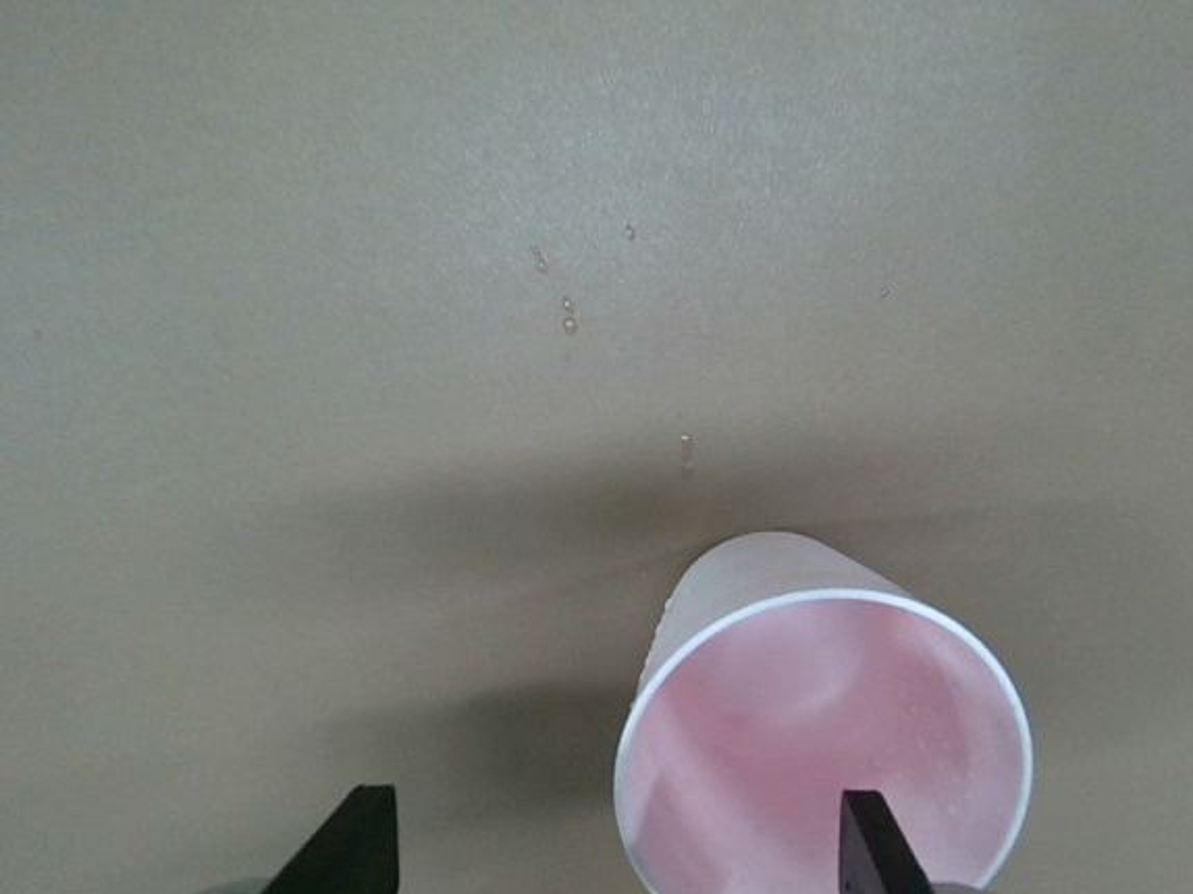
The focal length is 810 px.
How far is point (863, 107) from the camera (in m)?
0.20
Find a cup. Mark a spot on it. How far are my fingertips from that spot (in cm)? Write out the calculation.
Where the fingertips would meet: pixel (621, 812), depth ~ 16.4 cm
Cup: pixel (801, 680), depth ~ 22.3 cm
Forward = object depth - fingertip depth = 22.3 - 16.4 = 5.9 cm
Right of the fingertips ~ 4.6 cm
Down from the fingertips ~ -1.4 cm
Total distance = sqrt(forward**2 + right**2 + down**2) = sqrt(5.9**2 + 4.6**2 + (-1.4)**2) = 7.6 cm
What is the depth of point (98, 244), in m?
0.20
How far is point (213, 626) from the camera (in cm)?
22.1
